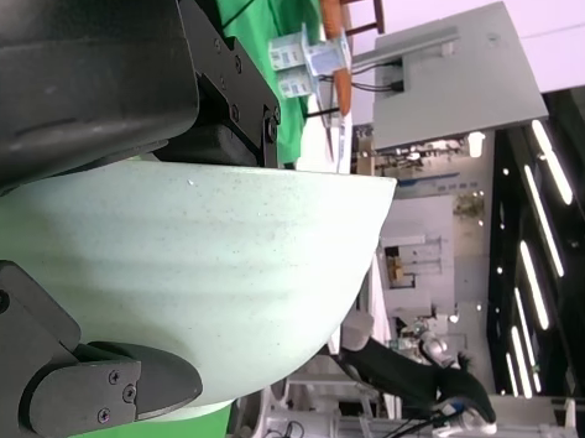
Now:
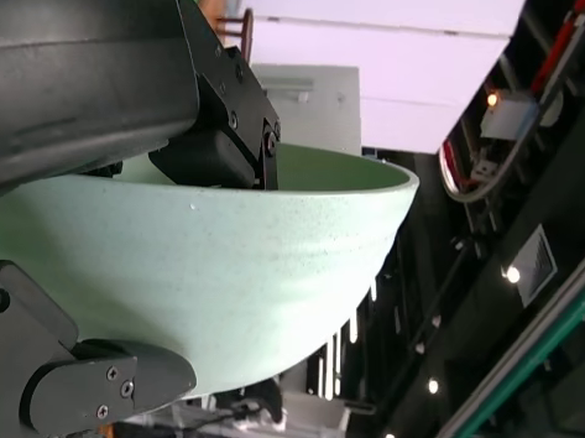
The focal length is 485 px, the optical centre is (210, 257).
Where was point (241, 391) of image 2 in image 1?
[436, 394]
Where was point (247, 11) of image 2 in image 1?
out of view
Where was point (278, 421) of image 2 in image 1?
[492, 421]
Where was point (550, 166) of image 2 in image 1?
out of view
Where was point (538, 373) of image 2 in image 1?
out of view
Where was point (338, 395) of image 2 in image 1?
[540, 392]
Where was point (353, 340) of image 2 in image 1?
[544, 327]
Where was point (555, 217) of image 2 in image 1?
out of view
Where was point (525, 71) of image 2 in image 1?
out of view
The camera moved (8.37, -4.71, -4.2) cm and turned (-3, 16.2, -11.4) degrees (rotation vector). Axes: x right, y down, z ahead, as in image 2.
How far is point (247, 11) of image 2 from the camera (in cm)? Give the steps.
Match in image 1: out of view, so can't triangulate
Depth ≈ 101.6 cm
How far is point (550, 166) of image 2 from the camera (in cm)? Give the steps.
Match in image 1: out of view, so can't triangulate
Depth ≈ 378.1 cm
